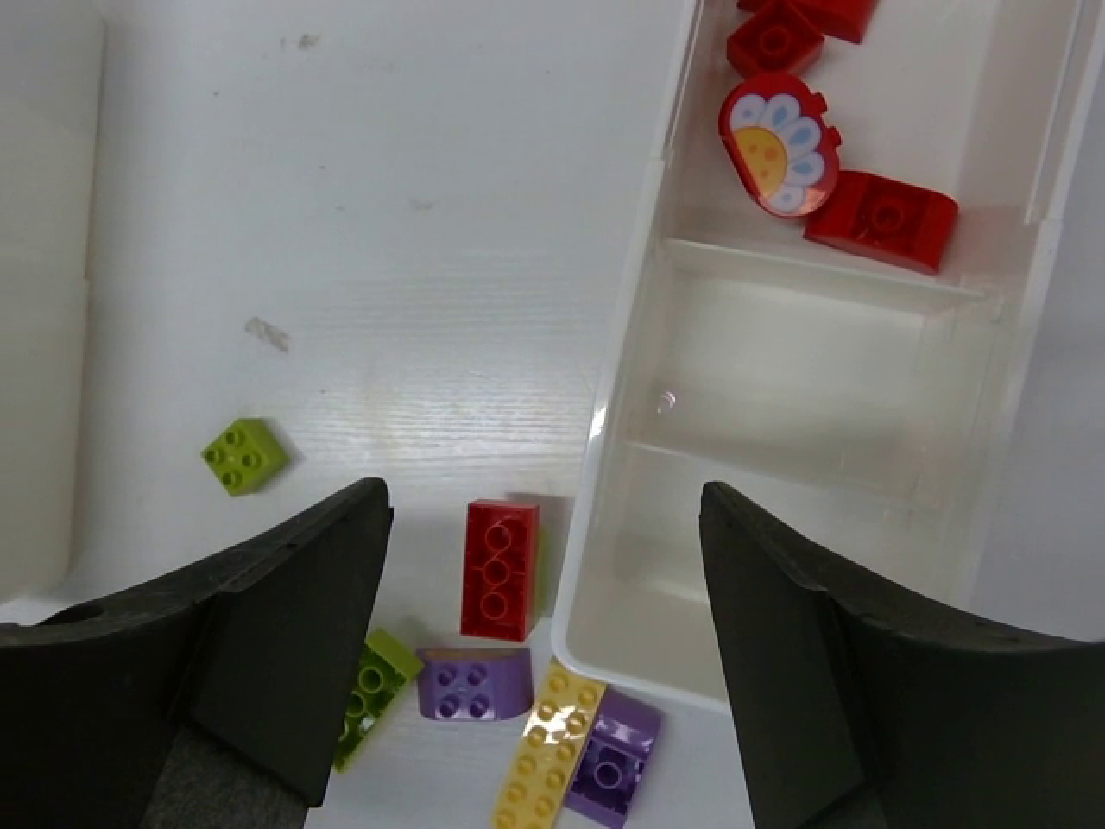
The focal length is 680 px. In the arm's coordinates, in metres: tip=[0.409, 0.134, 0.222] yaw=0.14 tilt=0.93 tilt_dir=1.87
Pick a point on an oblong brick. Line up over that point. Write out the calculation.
Oblong brick: pixel (499, 567)
Going straight down, the gripper lands at: (631, 465)
Error right in the picture: about -0.064 m
Error up in the picture: about -0.051 m
Picture right, in the arm's axes = (cos(yaw), sin(yaw)) = (cos(0.14), sin(0.14)) = (0.990, 0.140)
Picture up, in the arm's axes = (-sin(yaw), cos(yaw)) = (-0.140, 0.990)
Move = error right * picture right + error up * picture up = -0.064 * (0.990, 0.140) + (-0.051) * (-0.140, 0.990) = (-0.056, -0.059) m
Target = tip + move = (0.409, 0.134) + (-0.056, -0.059) = (0.353, 0.075) m
Length of the move = sqrt((-0.056)^2 + (-0.059)^2) = 0.081 m
Lined up before moving (within 0.02 m)? 0.081 >= 0.02, so no
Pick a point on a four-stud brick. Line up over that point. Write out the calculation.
Four-stud brick: pixel (244, 455)
Going straight down, the gripper lands at: (631, 465)
Error right in the picture: about -0.212 m
Error up in the picture: about 0.002 m
Picture right, in the arm's axes = (cos(yaw), sin(yaw)) = (cos(0.14), sin(0.14)) = (0.990, 0.140)
Picture up, in the arm's axes = (-sin(yaw), cos(yaw)) = (-0.140, 0.990)
Move = error right * picture right + error up * picture up = -0.212 * (0.990, 0.140) + 0.002 * (-0.140, 0.990) = (-0.210, -0.028) m
Target = tip + move = (0.409, 0.134) + (-0.210, -0.028) = (0.199, 0.106) m
Length of the move = sqrt((-0.210)^2 + (-0.028)^2) = 0.212 m
Lined up before moving (within 0.02 m)? 0.212 >= 0.02, so no
